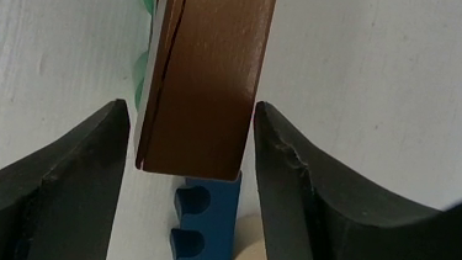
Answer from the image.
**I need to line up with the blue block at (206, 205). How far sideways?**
Right: 4 millimeters.

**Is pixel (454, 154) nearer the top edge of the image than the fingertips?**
No.

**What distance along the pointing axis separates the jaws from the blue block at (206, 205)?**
19 millimeters.

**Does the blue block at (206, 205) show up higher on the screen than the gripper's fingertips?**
No.

